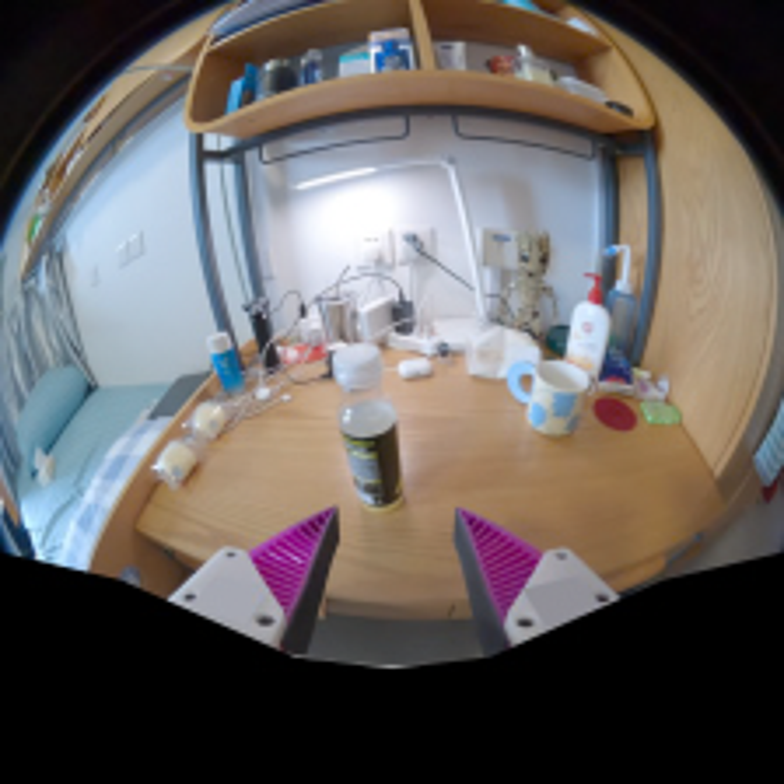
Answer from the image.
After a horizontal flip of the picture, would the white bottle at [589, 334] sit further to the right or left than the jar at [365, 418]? left
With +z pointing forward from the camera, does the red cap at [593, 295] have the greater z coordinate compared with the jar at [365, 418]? yes
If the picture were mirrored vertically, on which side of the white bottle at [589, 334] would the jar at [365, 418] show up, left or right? left
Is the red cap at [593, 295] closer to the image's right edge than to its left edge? yes
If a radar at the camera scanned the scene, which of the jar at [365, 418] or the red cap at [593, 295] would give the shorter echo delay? the jar
